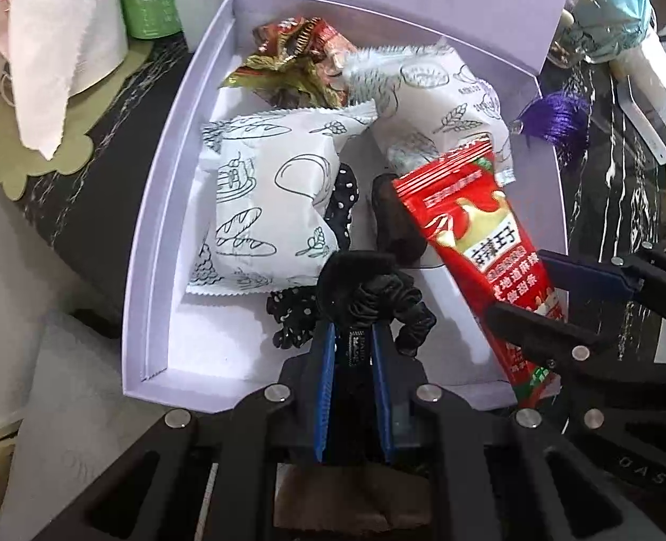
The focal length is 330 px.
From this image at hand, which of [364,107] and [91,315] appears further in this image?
[91,315]

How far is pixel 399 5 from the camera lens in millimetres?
143

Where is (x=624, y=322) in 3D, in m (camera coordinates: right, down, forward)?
(0.307, 0.065, 0.239)

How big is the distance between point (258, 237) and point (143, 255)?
5.5cm

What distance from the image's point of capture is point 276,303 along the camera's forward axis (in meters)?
0.158

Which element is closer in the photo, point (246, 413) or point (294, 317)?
point (246, 413)

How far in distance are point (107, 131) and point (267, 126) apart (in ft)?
0.448

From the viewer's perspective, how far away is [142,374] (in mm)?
127

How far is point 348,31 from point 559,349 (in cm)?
20.5

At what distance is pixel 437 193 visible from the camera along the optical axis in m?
0.123

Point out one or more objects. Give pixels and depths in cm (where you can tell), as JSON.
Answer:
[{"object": "red snack packet", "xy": [483, 248], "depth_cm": 12.4}, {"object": "paper towel roll", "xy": [52, 19]}, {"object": "purple tassel", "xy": [553, 115], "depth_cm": 16.6}, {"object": "black scrunchie", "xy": [372, 291], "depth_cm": 11.3}, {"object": "brown-red snack wrapper", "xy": [298, 57], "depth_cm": 14.4}, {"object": "open lilac box", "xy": [154, 238], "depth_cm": 13.6}]

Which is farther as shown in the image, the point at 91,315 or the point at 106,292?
the point at 91,315

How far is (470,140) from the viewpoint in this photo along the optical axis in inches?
5.37

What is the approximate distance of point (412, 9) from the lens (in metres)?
0.143

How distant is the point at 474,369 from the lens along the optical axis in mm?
194

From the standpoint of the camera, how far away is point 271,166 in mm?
122

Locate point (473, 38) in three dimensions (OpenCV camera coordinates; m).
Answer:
(0.086, -0.143, 0.150)

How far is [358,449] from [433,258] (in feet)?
0.448
